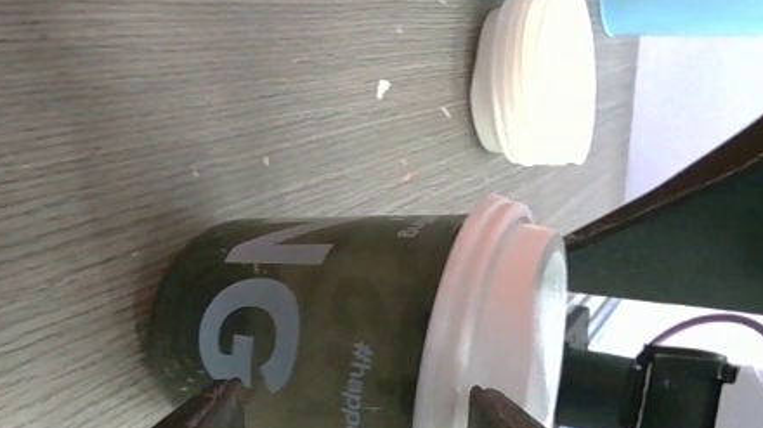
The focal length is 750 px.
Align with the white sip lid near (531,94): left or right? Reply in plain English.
For alignment with the white sip lid near (531,94), the direction of travel is right.
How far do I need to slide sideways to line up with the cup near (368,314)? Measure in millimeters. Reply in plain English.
The off-center distance of the cup near (368,314) from the gripper centerline is 3 millimetres right.
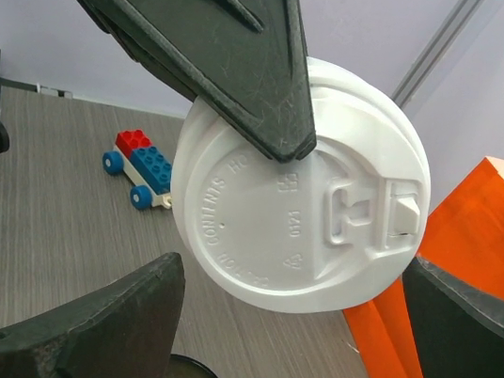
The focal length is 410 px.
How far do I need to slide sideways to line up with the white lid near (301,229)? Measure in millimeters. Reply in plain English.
The off-center distance of the white lid near (301,229) from the gripper centerline is 3 millimetres right.
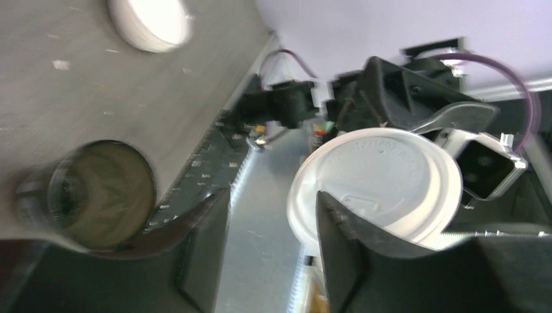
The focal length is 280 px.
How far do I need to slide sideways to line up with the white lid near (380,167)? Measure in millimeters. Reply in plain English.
The off-center distance of the white lid near (380,167) from the gripper centerline is 62 millimetres right.
